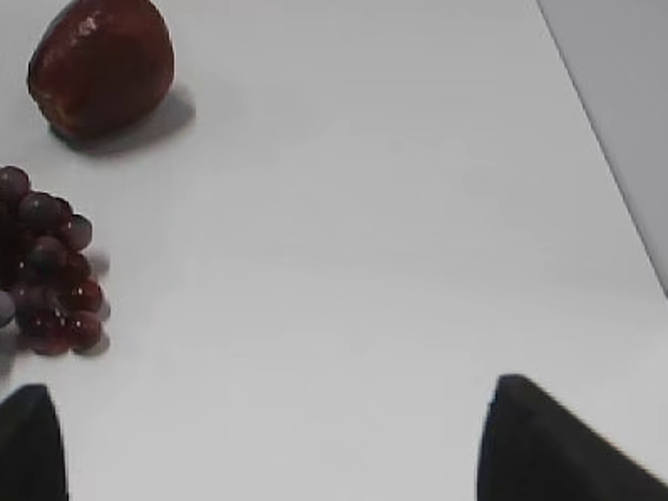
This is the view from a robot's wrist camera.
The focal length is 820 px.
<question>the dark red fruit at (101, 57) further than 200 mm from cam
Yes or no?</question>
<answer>Yes.</answer>
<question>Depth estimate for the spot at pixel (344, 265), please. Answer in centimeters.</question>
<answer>45.0 cm.</answer>
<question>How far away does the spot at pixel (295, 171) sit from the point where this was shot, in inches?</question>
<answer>19.4 in.</answer>
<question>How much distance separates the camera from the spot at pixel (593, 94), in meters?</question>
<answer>0.569 m.</answer>
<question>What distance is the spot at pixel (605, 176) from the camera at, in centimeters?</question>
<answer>52.8 cm.</answer>
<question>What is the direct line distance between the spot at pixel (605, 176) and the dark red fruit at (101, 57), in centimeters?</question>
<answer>31.3 cm.</answer>
